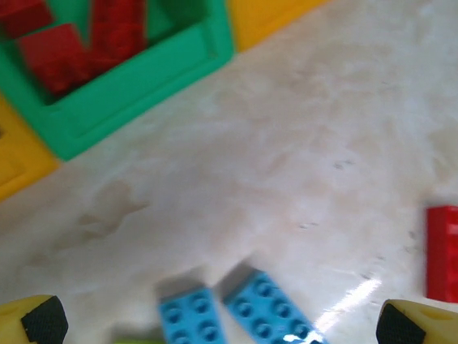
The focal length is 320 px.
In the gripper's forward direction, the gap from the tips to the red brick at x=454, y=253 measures 0.10 meters.
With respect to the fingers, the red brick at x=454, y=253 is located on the right.
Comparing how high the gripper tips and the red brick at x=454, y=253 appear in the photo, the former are lower.
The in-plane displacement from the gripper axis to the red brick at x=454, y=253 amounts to 0.15 meters to the right and 0.05 meters down.
